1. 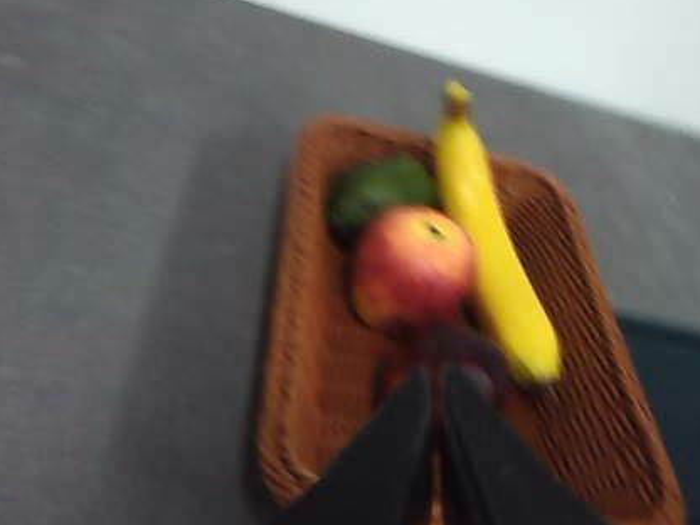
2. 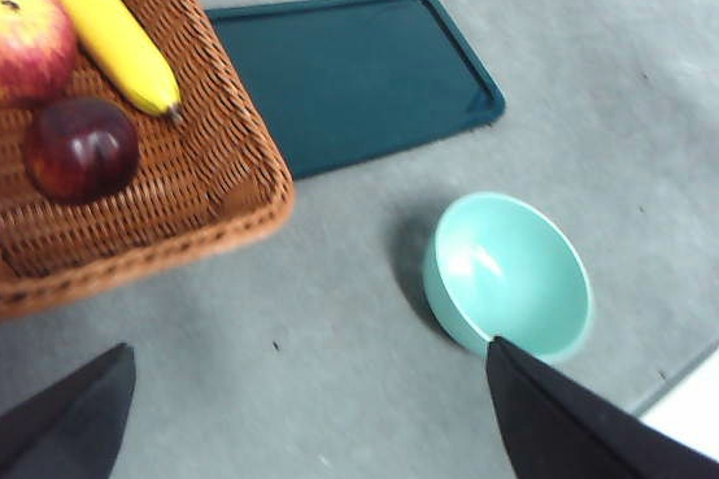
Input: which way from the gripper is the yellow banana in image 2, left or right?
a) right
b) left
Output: b)
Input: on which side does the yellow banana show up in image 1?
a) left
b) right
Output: b)
